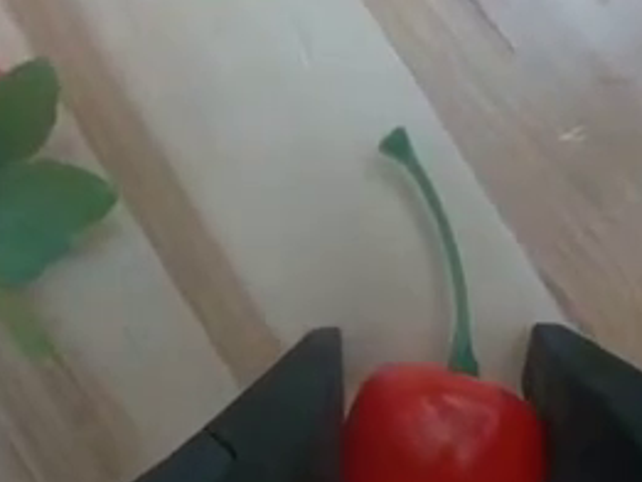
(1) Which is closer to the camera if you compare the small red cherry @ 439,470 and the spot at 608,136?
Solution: small red cherry @ 439,470
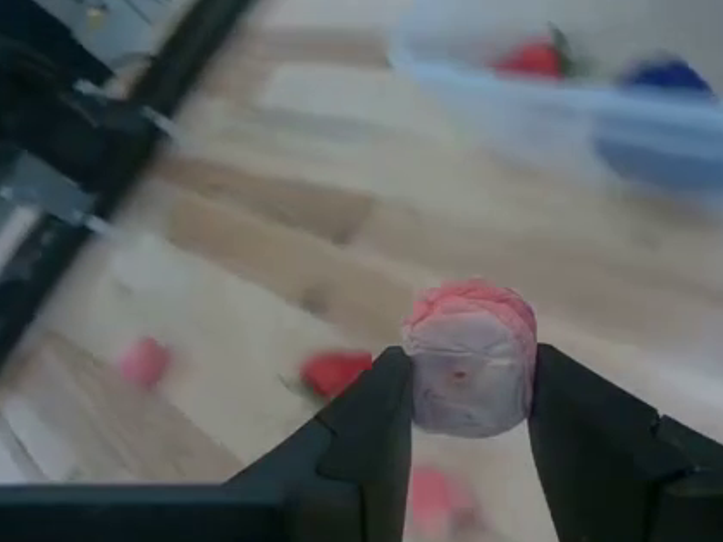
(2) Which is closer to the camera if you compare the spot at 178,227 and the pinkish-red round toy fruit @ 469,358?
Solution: pinkish-red round toy fruit @ 469,358
